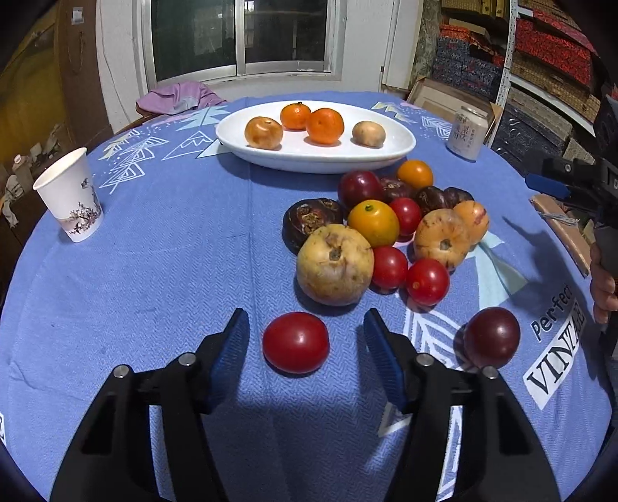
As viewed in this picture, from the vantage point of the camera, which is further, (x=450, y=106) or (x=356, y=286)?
(x=450, y=106)

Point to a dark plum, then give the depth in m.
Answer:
[491, 338], 0.095 m

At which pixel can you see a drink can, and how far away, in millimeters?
(466,133), 292 millimeters

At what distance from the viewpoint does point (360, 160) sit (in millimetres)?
193

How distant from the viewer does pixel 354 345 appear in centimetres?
12.6

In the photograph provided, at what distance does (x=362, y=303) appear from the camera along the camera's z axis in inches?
5.66

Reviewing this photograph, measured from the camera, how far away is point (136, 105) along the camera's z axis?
0.70 m

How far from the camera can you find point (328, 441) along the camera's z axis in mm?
90

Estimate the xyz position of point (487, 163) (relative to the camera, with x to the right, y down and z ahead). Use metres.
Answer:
(0.345, -0.172, 0.328)

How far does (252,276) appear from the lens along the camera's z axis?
0.15 metres

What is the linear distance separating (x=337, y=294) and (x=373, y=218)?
0.189 feet

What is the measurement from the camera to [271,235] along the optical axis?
0.587 ft

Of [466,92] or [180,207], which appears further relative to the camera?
[466,92]

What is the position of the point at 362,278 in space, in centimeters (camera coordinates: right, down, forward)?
(3.0, 1.3, 12.3)

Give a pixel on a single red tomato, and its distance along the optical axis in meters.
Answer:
(296,342), 0.101 meters

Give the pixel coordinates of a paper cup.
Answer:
(70, 195)

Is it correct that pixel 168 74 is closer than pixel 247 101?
No

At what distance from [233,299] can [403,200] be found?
0.478ft

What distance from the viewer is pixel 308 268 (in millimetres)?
125

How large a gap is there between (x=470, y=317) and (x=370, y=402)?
95 mm

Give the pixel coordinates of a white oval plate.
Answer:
(397, 149)

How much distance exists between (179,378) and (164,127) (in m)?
0.49
